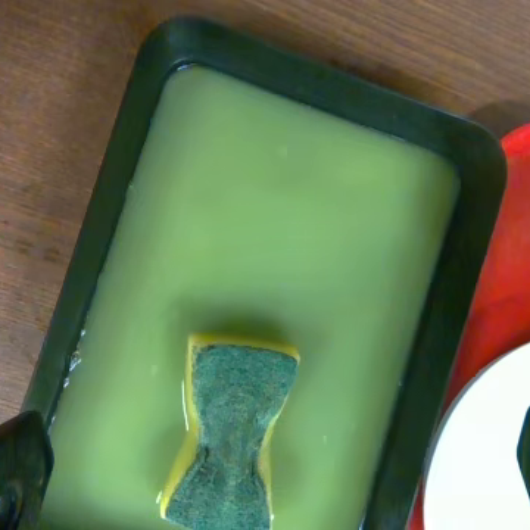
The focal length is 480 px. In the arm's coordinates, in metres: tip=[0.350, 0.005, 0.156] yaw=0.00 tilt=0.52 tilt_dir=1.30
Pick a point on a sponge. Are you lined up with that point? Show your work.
Sponge: at (239, 370)
Spot straight below the gripper: (243, 346)
Error right in the image ≈ -0.002 m
Error up in the image ≈ -0.011 m
Image right, in the arm's axes = (cos(yaw), sin(yaw)) = (cos(0.00), sin(0.00)) = (1.000, 0.000)
Image up, in the arm's axes = (-sin(yaw), cos(yaw)) = (0.000, 1.000)
Move = error right · image right + error up · image up = -0.002 · (1.000, 0.000) + (-0.011) · (0.000, 1.000) = (-0.002, -0.011) m
Goal = tip + move = (0.350, 0.005) + (-0.002, -0.011) = (0.348, -0.006) m
Distance to move = √((-0.002)² + (-0.011)²) = 0.011 m
Lined up (within 0.02 m)? 0.011 < 0.02, so yes
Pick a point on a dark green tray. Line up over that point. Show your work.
Dark green tray: at (190, 41)
Spot straight below the gripper: (243, 346)
Error right in the image ≈ -0.028 m
Error up in the image ≈ 0.148 m
Image right, in the arm's axes = (cos(yaw), sin(yaw)) = (cos(0.00), sin(0.00)) = (1.000, 0.000)
Image up, in the arm's axes = (-sin(yaw), cos(yaw)) = (0.000, 1.000)
Move = error right · image right + error up · image up = -0.028 · (1.000, 0.000) + 0.148 · (0.000, 1.000) = (-0.028, 0.148) m
Goal = tip + move = (0.350, 0.005) + (-0.028, 0.148) = (0.322, 0.153) m
Distance to move = √((-0.028)² + 0.148²) = 0.151 m
Lined up before the move (within 0.02 m)? 0.151 ≥ 0.02, so no
